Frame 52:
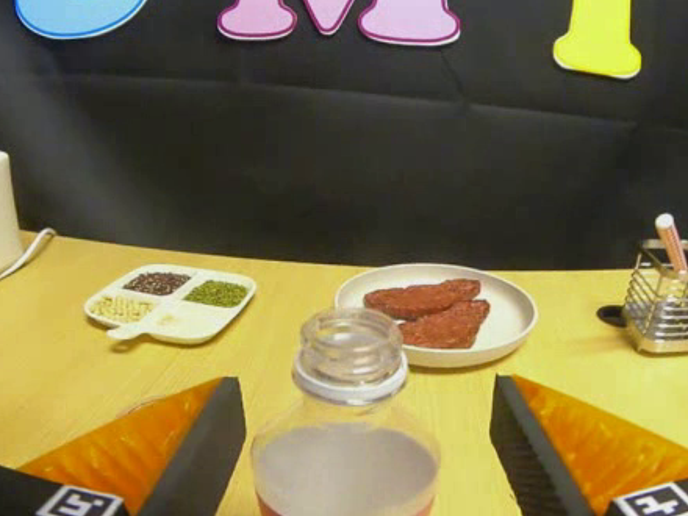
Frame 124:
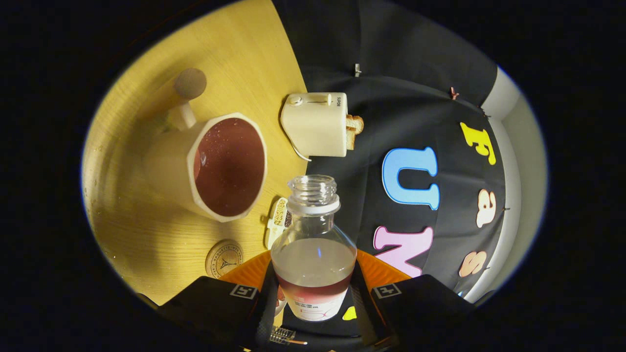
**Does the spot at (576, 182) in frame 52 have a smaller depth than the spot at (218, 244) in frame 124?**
no

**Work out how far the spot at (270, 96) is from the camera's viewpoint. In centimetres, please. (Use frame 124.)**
roughly 32.0 centimetres

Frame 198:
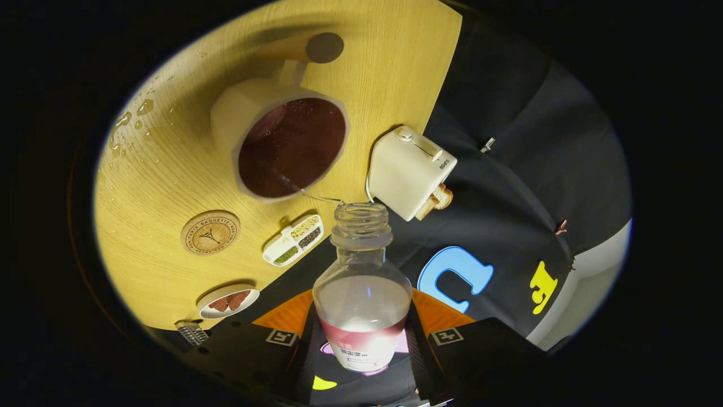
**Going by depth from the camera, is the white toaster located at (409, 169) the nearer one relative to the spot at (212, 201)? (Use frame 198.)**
no

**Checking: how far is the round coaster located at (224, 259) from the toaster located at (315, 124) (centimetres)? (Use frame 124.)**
roughly 35.0 centimetres

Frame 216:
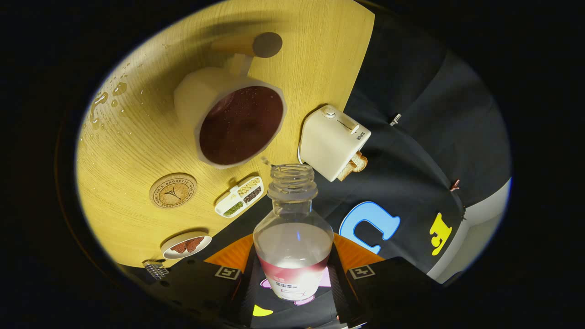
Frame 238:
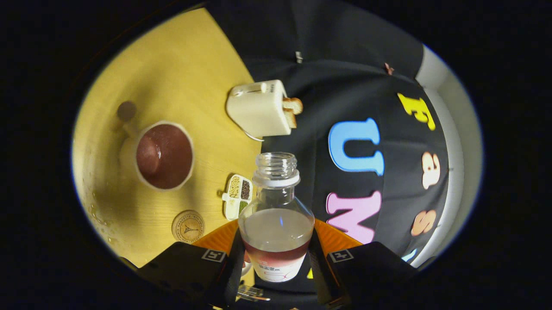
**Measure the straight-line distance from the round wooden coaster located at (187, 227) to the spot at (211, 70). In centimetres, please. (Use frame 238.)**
roughly 47.5 centimetres

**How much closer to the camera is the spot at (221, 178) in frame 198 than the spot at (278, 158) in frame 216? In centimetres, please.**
29.9 centimetres

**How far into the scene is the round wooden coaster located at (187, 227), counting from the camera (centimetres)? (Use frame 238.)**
roughly 20.6 centimetres

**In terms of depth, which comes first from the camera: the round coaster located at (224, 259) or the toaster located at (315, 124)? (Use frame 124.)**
the round coaster

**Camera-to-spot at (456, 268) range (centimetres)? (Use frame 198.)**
roughly 62.2 centimetres

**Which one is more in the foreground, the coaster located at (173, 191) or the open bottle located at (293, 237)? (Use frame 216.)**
the open bottle

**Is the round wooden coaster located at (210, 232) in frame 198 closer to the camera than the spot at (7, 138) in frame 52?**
yes

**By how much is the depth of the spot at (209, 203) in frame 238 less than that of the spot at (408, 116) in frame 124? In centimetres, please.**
38.1 centimetres

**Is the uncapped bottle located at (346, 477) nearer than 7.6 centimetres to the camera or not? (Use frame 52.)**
no

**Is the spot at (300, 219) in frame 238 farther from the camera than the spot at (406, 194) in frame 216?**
no

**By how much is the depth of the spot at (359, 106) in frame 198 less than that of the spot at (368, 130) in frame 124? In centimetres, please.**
44.4 centimetres

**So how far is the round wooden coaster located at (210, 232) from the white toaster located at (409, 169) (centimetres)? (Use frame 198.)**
roughly 35.7 centimetres

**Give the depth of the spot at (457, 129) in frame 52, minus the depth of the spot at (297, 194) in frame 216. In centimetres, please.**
60.1 centimetres

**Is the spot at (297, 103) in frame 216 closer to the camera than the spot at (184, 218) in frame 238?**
no

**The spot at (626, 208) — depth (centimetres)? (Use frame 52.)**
roughly 74.2 centimetres

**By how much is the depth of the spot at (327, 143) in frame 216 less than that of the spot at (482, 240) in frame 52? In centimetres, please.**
39.3 centimetres

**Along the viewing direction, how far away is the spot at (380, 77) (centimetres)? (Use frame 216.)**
roughly 66.1 centimetres

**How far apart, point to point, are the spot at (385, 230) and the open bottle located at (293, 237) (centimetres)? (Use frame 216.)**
roughly 73.4 centimetres

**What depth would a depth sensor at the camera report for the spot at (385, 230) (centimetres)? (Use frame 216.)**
roughly 59.4 centimetres

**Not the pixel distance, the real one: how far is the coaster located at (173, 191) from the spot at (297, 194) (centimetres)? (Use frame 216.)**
roughly 22.6 centimetres

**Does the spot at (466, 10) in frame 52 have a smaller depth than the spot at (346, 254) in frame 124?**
no

